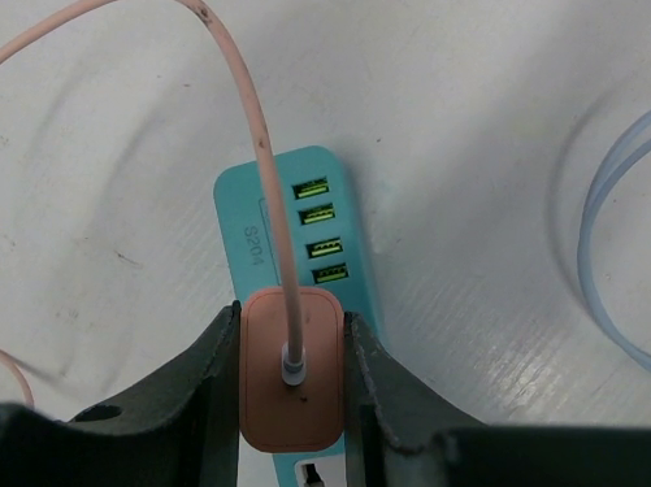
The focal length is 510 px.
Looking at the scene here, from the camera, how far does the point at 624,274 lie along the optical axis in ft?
0.64

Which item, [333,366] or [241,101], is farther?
[241,101]

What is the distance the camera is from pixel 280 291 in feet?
0.45

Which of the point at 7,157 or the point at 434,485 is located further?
the point at 7,157

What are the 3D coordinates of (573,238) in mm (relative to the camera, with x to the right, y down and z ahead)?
(97, -2, 198)

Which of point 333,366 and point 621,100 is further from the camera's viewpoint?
point 621,100

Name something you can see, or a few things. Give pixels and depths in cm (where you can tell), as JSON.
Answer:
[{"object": "pale blue cable", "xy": [586, 260]}, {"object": "teal power strip", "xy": [255, 227], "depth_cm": 18.6}, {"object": "salmon plug", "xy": [291, 396], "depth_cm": 13.3}]

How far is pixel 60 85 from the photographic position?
23.2 cm

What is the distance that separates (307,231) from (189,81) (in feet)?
0.31

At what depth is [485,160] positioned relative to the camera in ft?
0.67

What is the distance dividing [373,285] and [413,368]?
0.04 m

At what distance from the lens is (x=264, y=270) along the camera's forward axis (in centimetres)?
18.5

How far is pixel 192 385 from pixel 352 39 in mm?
167

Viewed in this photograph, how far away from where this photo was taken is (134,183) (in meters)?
0.23

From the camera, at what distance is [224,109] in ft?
0.72

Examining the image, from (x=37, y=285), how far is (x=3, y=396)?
5.8 cm

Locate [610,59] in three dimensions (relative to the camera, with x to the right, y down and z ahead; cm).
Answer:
(10.9, -7.0, 19.6)

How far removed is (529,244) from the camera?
20.1cm
